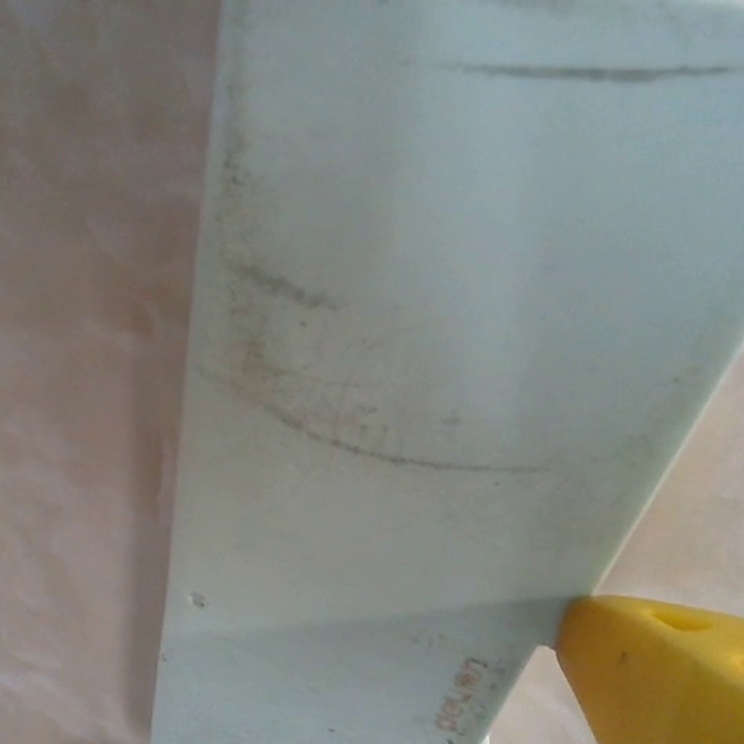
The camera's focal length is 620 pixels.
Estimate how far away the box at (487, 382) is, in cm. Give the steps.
Physical span ≈ 7.3 cm
Opposite edges: (189, 354), (704, 404)
Apparent span = √((704 − 189)² + (404 − 354)²) = 517 px
Depth = focal length × physical span ÷ apparent span = 620 × 7.3 ÷ 517 = 8.8 cm
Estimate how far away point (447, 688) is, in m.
0.11
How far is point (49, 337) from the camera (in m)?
0.12
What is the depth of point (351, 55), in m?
0.07
